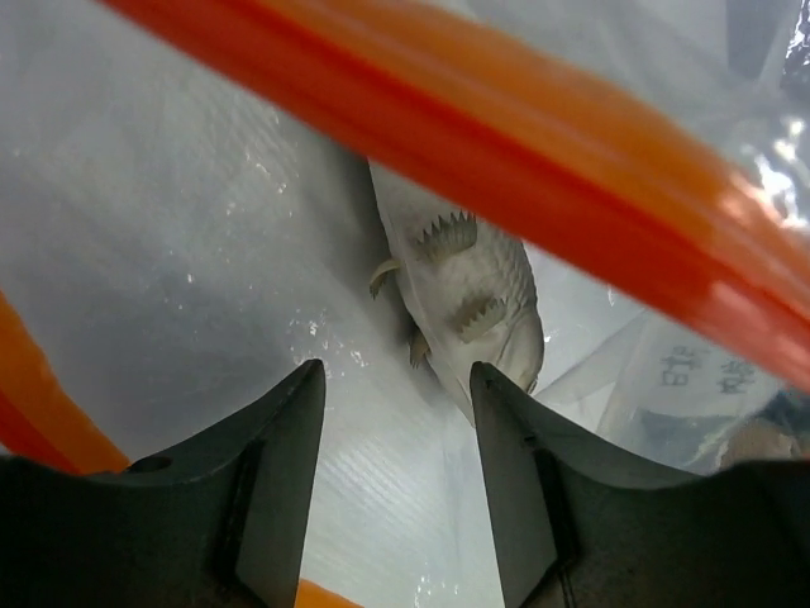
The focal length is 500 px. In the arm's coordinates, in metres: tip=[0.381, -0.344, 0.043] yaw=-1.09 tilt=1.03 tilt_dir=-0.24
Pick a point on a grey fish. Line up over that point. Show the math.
Grey fish: pixel (462, 285)
Spot straight below the gripper: (338, 355)
Offset right in the image ≈ 0.022 m
Offset up in the image ≈ 0.026 m
Image right, in the arm's axes = (cos(yaw), sin(yaw)) = (cos(-1.09), sin(-1.09)) = (0.462, -0.887)
Image up, in the arm's axes = (-sin(yaw), cos(yaw)) = (0.887, 0.462)
Move = offset right * image right + offset up * image up = 0.022 * (0.462, -0.887) + 0.026 * (0.887, 0.462) = (0.033, -0.008) m
New position = tip + move = (0.381, -0.344) + (0.033, -0.008) = (0.414, -0.352) m
Distance to move = sqrt(0.033^2 + (-0.008)^2) = 0.034 m
Lined up already (within 0.02 m)? 0.034 >= 0.02, so no
